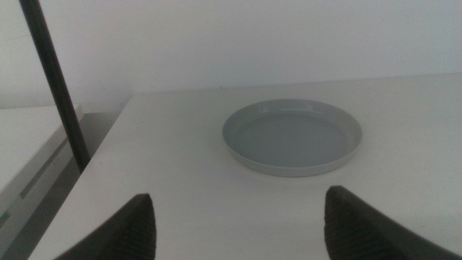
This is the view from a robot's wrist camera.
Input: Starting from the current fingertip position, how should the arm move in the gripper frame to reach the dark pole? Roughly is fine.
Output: Left 8 inches, up 2 inches, forward 11 inches
